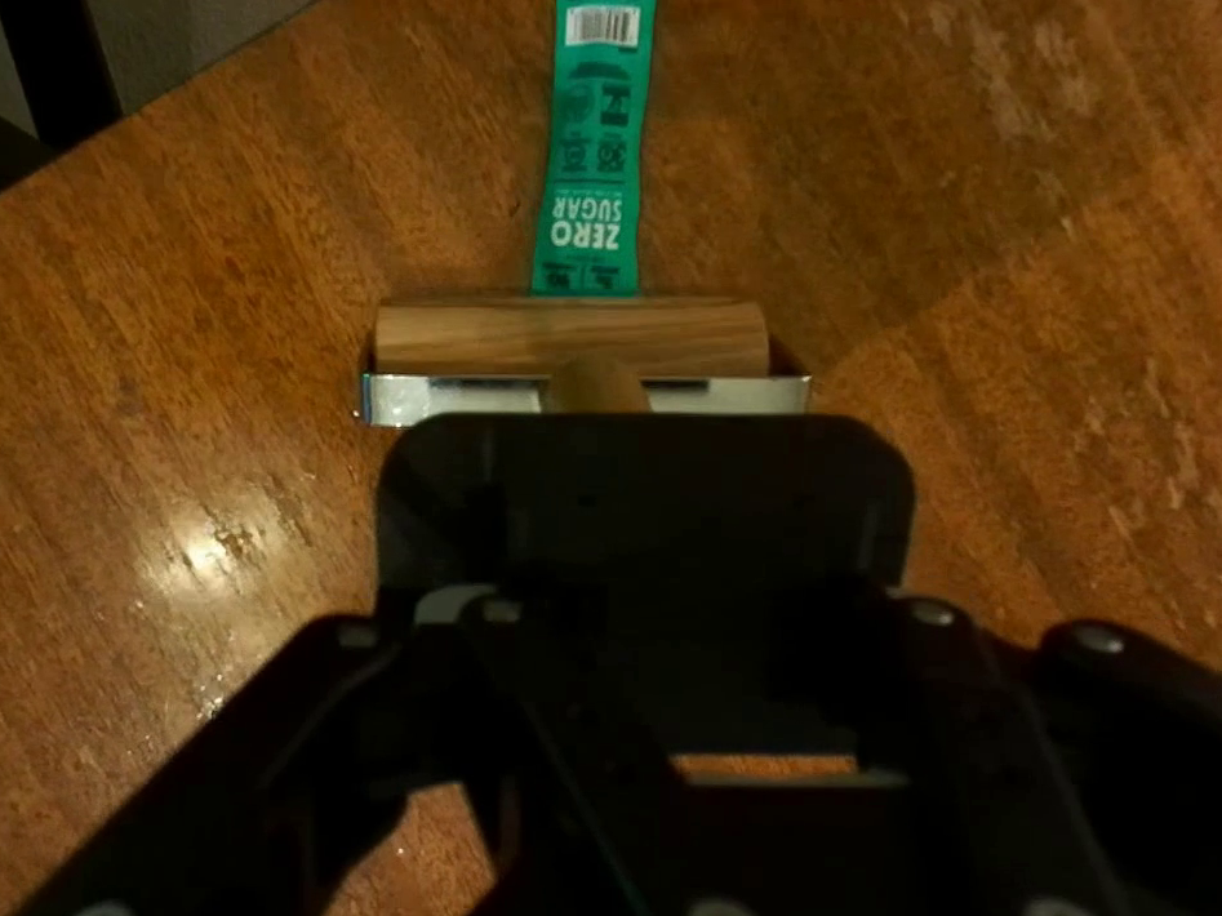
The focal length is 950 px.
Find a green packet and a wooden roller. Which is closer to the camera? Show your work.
Green packet: pixel (585, 262), depth: about 30.0 cm
Wooden roller: pixel (603, 346), depth: about 24.4 cm
Depths: 24.4 < 30.0
Closer to the camera: wooden roller
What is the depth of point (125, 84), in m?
1.00
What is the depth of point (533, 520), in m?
0.14
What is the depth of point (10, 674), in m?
0.32
